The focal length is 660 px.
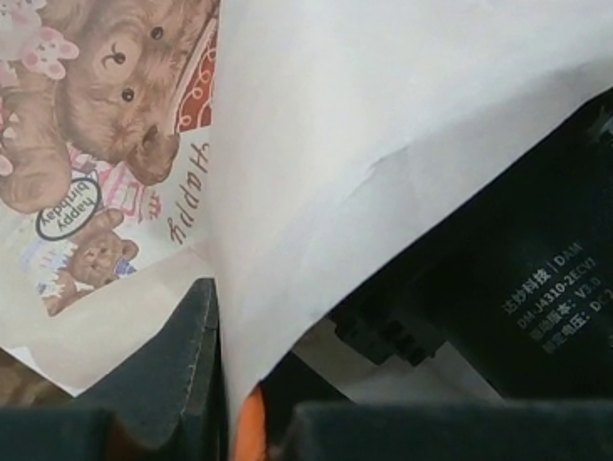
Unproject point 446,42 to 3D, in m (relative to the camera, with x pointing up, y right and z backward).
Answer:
(0.028, 0.021, -0.100)

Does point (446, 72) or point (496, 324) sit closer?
point (446, 72)

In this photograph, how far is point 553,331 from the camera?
163 millimetres

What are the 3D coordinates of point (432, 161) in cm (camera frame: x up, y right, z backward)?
(1.0, 1.7, -9.3)

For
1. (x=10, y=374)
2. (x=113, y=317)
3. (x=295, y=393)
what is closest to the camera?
(x=295, y=393)

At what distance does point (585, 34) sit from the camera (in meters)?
0.099

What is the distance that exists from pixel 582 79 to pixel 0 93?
14.7 cm

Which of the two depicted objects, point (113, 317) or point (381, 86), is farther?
point (113, 317)

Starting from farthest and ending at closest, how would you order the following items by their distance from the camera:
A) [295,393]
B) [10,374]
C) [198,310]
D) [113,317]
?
[10,374] > [113,317] > [198,310] > [295,393]

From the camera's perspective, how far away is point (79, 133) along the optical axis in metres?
0.173

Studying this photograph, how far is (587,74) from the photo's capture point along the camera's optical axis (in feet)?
0.322

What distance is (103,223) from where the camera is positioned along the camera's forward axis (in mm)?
168

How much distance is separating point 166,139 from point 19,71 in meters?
0.050

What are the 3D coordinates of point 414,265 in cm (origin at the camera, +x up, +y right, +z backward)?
(-0.8, 2.6, -16.2)

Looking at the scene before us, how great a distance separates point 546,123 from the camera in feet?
0.319

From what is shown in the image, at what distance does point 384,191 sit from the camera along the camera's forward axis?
93mm

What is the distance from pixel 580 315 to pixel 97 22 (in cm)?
14.5

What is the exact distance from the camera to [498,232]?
16.5 cm

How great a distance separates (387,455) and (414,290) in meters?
0.140

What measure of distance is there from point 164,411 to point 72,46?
134 mm

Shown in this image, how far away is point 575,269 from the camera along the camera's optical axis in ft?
0.534

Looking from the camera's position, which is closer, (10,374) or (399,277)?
(399,277)

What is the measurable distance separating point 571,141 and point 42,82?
0.138 m
